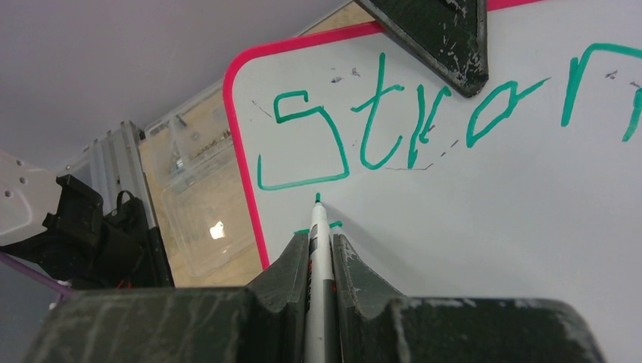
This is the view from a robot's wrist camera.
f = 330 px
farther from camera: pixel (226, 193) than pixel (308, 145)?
Yes
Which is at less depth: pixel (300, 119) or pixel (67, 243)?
pixel (300, 119)
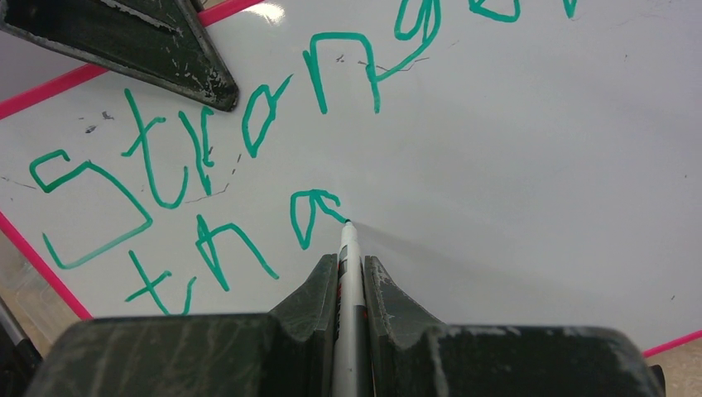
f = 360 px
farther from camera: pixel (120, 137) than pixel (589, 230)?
No
